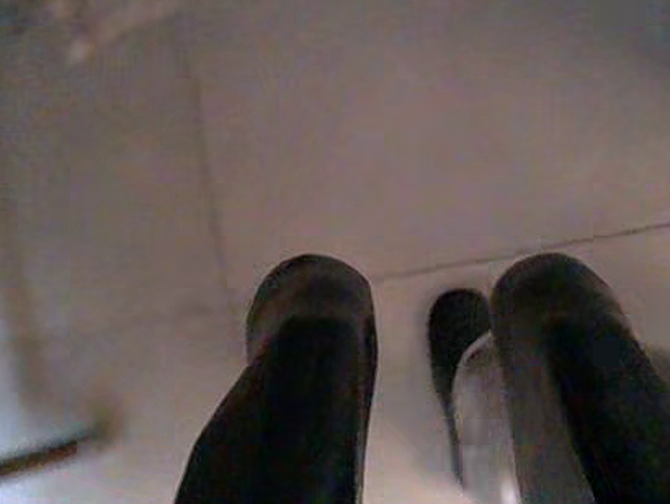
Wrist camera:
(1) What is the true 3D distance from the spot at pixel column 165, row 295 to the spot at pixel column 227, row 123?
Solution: ~6.8 inches
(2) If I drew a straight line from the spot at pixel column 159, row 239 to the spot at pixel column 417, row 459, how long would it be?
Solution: ~12.6 inches
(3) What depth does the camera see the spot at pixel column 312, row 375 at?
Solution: ~2.6 inches
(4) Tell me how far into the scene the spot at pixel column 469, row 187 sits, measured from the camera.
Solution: ~24.3 inches
